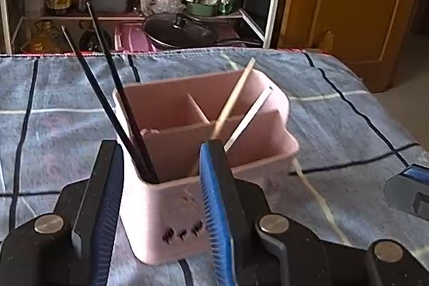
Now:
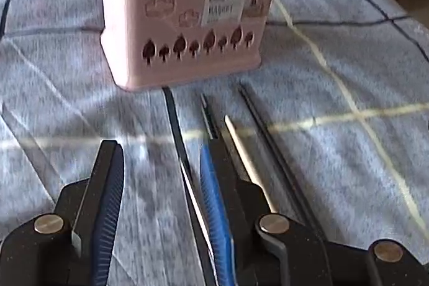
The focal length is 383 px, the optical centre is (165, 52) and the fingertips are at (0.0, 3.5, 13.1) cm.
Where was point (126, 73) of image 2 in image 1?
[146, 250]
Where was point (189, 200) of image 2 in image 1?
out of view
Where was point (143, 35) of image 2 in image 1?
[163, 224]
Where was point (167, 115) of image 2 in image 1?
out of view
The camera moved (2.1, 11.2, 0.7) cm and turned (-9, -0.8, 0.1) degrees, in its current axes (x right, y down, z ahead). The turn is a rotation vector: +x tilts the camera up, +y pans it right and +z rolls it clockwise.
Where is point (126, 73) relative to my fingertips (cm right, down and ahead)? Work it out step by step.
In image 1: (146, 250)
Lens distortion: too large to triangulate
Depth by eye ≈ 33.5 cm
Right of the camera = (x - centre x) * depth / focal length = (126 - 165) * 33.5 / 383 = -3.4 cm
Down from the camera = (y - centre y) * depth / focal length = (73 - 52) * 33.5 / 383 = 1.8 cm
Offset = (right, down, depth) - fingertips = (-3.4, 1.8, 33.5) - (0.0, 3.5, 13.1) = (-3.4, -1.7, 20.4) cm
Would the fingertips close on that exact spot? no
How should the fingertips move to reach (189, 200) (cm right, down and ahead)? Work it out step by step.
In image 1: out of view, so can't triangulate
Depth by eye ≈ 24.9 cm
Right of the camera ≈ 1.6 cm
Down from the camera ≈ 10.2 cm
Offset = (right, down, depth) - fingertips = (1.6, 10.2, 24.9) - (0.0, 3.5, 13.1) = (1.6, 6.7, 11.8) cm
Would the fingertips close on that exact spot? no
